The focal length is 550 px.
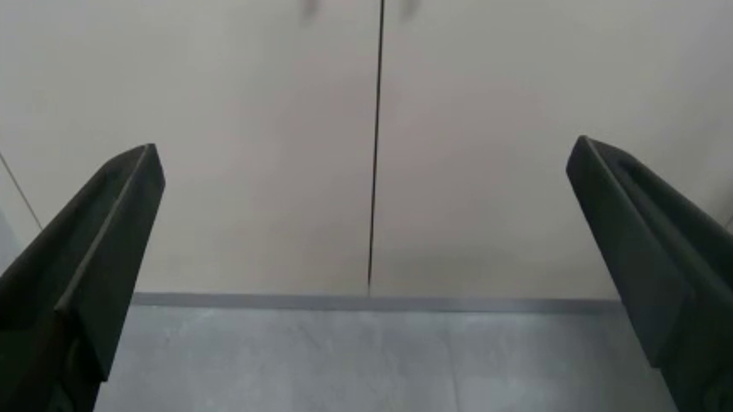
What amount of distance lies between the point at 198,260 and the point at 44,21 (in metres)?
0.351

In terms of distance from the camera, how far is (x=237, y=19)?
470 mm

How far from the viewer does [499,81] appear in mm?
527

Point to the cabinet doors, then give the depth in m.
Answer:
(389, 95), 0.535 m

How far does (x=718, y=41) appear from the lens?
50.1 centimetres

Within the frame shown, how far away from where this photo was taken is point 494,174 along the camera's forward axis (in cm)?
61.7

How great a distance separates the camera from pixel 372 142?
1.899 feet

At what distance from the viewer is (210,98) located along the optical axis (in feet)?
1.734

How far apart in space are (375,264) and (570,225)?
245mm

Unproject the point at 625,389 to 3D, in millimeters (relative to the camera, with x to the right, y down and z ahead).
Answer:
(374, 265, 834)

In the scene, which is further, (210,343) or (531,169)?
(210,343)

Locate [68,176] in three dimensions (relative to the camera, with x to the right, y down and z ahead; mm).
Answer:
(-335, -33, 595)

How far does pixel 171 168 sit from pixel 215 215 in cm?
8.5

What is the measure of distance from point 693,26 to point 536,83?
0.444 ft

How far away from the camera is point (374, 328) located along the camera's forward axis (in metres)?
0.890

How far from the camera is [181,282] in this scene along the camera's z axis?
747 mm

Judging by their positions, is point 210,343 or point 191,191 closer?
point 191,191

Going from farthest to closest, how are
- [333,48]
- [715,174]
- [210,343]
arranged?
[210,343] > [715,174] > [333,48]
